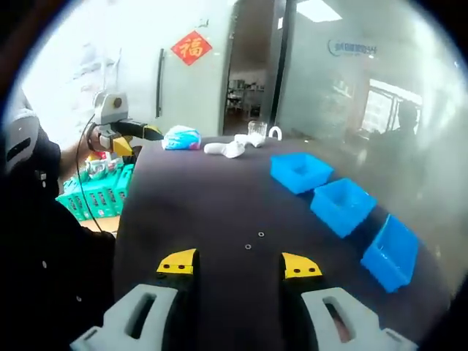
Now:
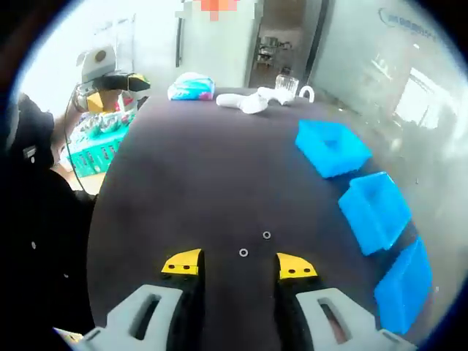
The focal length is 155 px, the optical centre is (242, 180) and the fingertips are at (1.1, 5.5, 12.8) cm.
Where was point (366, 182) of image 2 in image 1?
[329, 188]
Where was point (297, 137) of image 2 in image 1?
[271, 169]
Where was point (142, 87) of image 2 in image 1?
[156, 137]
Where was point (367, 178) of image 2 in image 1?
[329, 185]
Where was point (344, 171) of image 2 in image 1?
[312, 187]
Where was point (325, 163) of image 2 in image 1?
[295, 183]
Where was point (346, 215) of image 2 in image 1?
[317, 215]
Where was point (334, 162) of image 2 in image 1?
[302, 181]
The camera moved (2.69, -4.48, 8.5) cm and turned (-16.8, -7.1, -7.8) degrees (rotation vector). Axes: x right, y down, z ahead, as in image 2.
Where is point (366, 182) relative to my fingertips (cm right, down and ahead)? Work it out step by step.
Match in image 1: (329, 188)
Lens distortion: too large to triangulate
Depth ≈ 21.2 cm
Right of the camera ≈ 22.2 cm
Down from the camera ≈ 0.4 cm
From the fingertips = (right, down, depth) - fingertips = (22.2, 0.4, 21.2) - (1.1, 5.5, 12.8) = (21.1, -5.1, 8.4) cm
Would the fingertips close on that exact spot? no
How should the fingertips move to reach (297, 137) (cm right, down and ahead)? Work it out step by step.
Match in image 1: (271, 169)
Lens distortion: too large to triangulate
Depth ≈ 30.2 cm
Right of the camera ≈ 11.6 cm
Down from the camera ≈ -8.9 cm
From the fingertips = (right, down, depth) - fingertips = (11.6, -8.9, 30.2) - (1.1, 5.5, 12.8) = (10.5, -14.4, 17.4) cm
Would the fingertips close on that exact spot? no
